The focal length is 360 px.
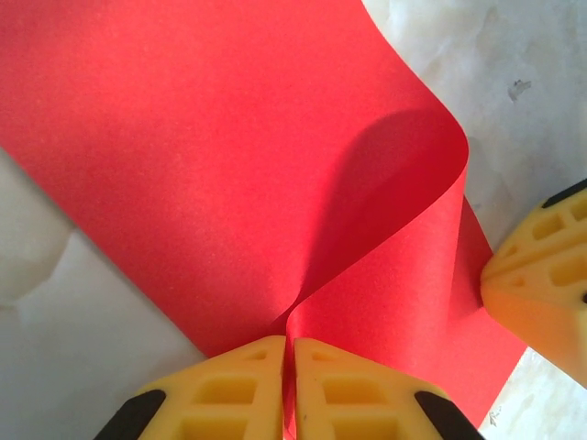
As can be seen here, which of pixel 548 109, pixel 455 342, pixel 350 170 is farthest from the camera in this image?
pixel 548 109

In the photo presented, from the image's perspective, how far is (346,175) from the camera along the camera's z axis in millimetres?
102

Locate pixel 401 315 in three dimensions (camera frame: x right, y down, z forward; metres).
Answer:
(0.035, 0.028, 0.110)

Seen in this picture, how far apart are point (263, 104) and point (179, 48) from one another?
23 millimetres

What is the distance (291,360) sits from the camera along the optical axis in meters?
0.092

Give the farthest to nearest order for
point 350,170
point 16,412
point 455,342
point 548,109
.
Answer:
point 548,109 > point 455,342 > point 350,170 > point 16,412

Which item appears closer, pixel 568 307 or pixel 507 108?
pixel 568 307

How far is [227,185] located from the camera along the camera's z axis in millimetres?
86

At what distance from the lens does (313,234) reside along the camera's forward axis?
0.320 ft

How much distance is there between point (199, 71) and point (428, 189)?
77 millimetres

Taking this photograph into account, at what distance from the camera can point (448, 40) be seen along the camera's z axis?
11.9cm

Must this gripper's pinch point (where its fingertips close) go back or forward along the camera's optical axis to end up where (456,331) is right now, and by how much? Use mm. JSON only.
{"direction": "forward", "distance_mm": 31}

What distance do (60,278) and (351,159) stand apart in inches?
3.02

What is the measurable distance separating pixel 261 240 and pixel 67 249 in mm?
42

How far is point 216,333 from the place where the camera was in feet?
0.286

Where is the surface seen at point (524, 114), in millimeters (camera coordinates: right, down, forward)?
(92, -43, 140)

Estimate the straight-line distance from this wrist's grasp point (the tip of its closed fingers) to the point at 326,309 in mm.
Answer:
16

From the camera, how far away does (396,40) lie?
0.358ft

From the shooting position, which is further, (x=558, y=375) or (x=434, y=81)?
(x=558, y=375)

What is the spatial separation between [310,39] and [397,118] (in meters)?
0.035

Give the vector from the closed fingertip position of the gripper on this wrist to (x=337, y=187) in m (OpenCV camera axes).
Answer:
(0.013, -0.044, 0.007)

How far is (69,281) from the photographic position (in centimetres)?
7.4

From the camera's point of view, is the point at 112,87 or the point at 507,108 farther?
the point at 507,108

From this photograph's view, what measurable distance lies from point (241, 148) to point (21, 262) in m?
0.052

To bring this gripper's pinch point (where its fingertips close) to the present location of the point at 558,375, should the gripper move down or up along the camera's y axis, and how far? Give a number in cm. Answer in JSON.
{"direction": "down", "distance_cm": 3.4}

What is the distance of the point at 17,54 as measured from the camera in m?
0.067

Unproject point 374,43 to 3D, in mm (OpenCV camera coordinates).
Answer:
(25, -52, 104)
